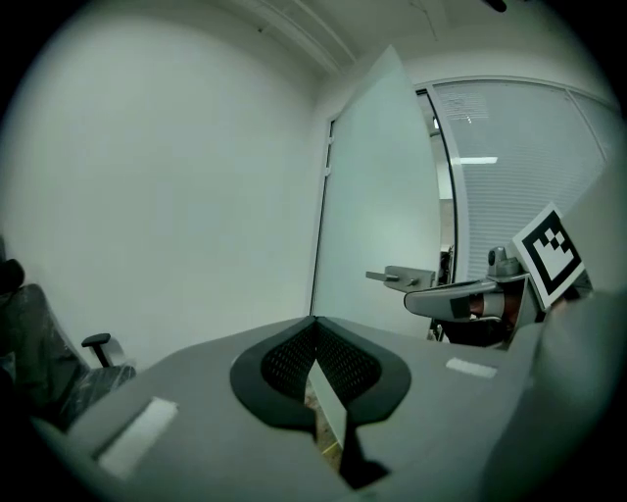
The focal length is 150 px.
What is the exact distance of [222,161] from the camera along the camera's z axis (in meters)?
0.717

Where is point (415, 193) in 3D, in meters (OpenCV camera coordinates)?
(0.539, -0.295, 0.673)

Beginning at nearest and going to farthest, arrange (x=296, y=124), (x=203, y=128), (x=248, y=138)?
(x=203, y=128), (x=248, y=138), (x=296, y=124)

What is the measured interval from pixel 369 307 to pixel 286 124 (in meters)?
1.511

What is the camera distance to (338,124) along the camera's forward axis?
3.474ft

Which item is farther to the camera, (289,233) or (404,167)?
(289,233)

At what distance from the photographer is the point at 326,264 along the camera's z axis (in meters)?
1.031

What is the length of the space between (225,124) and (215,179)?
15.48 inches

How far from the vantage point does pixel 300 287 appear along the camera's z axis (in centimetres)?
110.5

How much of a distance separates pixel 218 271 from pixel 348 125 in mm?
1428

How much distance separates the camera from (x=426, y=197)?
0.634 meters

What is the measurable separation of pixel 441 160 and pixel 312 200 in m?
0.888

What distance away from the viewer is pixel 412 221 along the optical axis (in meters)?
0.680

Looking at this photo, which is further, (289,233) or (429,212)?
(289,233)

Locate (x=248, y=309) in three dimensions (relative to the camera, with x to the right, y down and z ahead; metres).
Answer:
(-0.442, 0.403, 0.896)

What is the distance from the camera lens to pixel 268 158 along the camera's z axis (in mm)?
935

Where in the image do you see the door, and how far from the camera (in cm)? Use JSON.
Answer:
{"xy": [377, 196], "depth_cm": 82.6}

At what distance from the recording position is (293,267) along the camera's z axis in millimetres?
1097
